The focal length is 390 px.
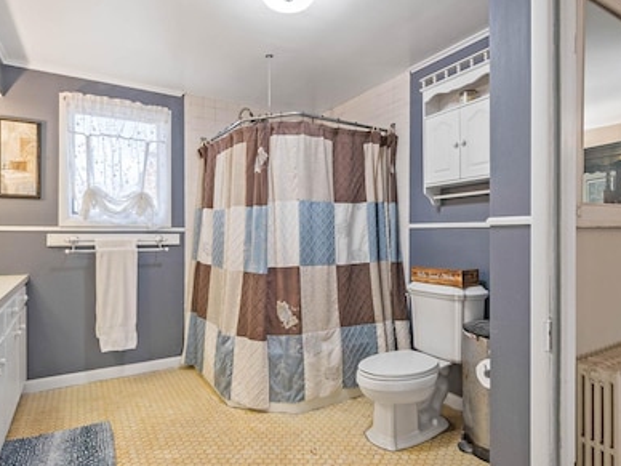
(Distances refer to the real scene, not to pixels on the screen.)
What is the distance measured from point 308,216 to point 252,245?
0.41m

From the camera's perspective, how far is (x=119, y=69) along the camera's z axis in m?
2.81

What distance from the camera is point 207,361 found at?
2.85 m

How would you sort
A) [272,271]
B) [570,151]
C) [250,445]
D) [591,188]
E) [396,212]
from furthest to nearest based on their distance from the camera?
[396,212]
[272,271]
[250,445]
[591,188]
[570,151]

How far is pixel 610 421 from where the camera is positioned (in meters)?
1.46

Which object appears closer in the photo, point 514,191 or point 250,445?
point 514,191

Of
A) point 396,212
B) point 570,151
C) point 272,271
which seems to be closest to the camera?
point 570,151

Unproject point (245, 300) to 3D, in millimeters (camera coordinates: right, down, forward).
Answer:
(-425, 434, 2493)

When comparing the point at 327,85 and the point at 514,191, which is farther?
the point at 327,85

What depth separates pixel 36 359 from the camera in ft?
8.85

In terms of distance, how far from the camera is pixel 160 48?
8.20 feet

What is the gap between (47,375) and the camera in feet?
8.97

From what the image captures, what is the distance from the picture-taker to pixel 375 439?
2.11 meters

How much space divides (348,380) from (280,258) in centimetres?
94

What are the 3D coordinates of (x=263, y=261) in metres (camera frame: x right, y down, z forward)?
(-0.31, 0.18, 2.45)

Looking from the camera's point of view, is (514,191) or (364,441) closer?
(514,191)

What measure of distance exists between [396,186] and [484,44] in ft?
3.47

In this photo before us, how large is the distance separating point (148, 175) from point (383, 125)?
1921 millimetres

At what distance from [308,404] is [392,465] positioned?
704 millimetres

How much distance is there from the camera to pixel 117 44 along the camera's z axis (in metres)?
2.44

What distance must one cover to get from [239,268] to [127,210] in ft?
3.75

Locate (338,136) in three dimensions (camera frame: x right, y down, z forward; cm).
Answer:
(18, -66, 269)

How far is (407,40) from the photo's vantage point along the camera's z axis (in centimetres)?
243
